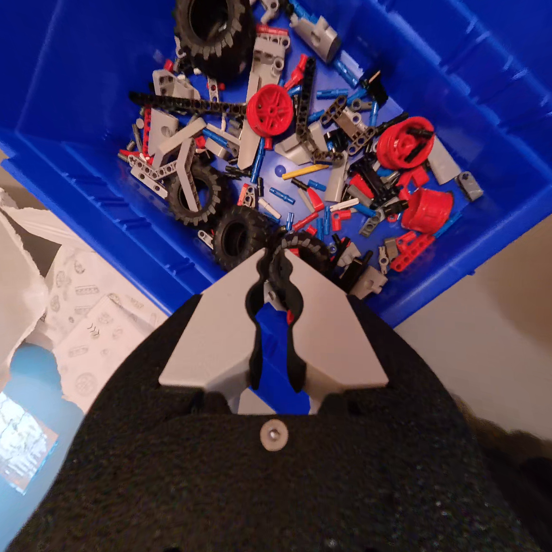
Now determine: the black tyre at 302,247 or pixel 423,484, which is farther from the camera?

The black tyre at 302,247, it's more distant.

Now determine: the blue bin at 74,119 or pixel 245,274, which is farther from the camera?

The blue bin at 74,119, it's more distant.

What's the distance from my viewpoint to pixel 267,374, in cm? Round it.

The camera is 16 centimeters from pixel 267,374.

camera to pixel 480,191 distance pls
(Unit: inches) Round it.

Maybe 7 inches.

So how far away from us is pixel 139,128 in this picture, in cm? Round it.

21 centimeters or so.

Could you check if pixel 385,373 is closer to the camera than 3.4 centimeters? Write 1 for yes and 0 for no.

0

